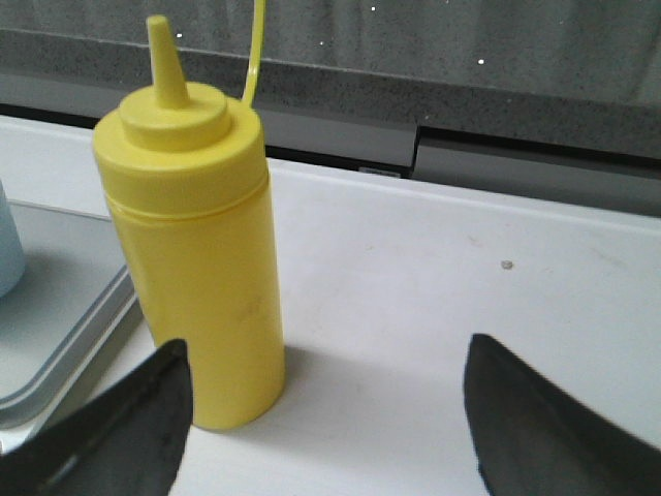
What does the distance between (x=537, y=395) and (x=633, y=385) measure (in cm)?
25.7

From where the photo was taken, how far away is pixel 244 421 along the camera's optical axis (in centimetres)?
26.5

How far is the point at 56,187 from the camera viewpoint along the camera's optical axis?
0.440 meters

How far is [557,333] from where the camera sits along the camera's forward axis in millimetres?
323

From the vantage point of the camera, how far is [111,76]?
1.525 ft

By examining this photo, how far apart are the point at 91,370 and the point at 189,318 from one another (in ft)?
0.419

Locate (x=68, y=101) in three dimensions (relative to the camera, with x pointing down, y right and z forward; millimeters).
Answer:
(-134, -258, 512)

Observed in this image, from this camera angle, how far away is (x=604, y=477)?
6.6 centimetres

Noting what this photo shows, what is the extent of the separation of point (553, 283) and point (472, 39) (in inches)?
9.27

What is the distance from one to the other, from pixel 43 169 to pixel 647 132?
49.3cm

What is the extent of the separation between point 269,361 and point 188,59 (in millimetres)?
291

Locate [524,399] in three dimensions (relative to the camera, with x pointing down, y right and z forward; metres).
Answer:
(0.029, 0.035, 0.091)

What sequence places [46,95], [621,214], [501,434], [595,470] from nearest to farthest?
[595,470] < [501,434] < [621,214] < [46,95]

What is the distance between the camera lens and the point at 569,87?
38.3 centimetres

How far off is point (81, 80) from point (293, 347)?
1.146 feet

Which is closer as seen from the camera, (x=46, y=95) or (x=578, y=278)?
(x=578, y=278)

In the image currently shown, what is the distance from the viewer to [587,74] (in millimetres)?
403

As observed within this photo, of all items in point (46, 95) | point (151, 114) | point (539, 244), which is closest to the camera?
point (151, 114)

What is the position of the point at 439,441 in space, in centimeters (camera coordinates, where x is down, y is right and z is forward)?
(10.7, 5.8, 26.6)

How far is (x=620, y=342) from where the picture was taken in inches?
12.52

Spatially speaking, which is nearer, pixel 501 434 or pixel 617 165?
pixel 501 434

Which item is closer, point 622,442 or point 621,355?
point 622,442

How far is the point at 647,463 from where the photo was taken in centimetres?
6.5
